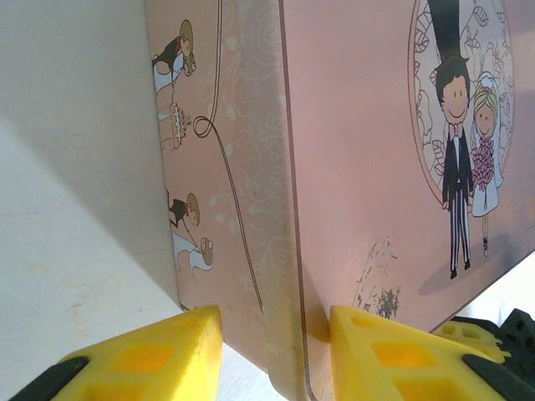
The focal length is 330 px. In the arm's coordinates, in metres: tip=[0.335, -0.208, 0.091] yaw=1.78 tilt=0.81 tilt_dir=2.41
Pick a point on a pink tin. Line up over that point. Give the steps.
Pink tin: at (368, 167)
Where the gripper would land: (273, 322)
Offset right in the picture ≈ 0.028 m
Offset up in the picture ≈ 0.045 m
Picture right, in the arm's axes = (cos(yaw), sin(yaw)) = (cos(1.78), sin(1.78)) = (-0.208, 0.978)
Picture up, in the arm's axes = (-sin(yaw), cos(yaw)) = (-0.978, -0.208)
Move = offset right × picture right + offset up × picture up = 0.028 × (-0.208, 0.978) + 0.045 × (-0.978, -0.208) = (-0.050, 0.018) m
New position = tip + move = (0.335, -0.208) + (-0.050, 0.018) = (0.285, -0.190) m
Length of the move = √((-0.050)² + 0.018²) = 0.053 m
Lined up already (within 0.02 m)? 0.053 ≥ 0.02, so no
